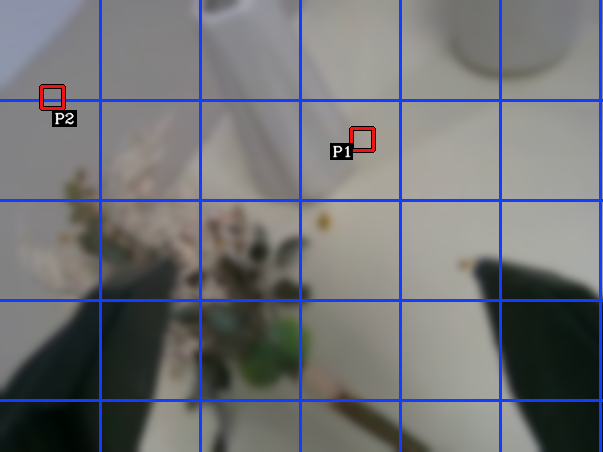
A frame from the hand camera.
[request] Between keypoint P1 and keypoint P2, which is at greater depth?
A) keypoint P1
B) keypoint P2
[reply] B
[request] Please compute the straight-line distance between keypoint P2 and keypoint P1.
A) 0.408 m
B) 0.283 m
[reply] A
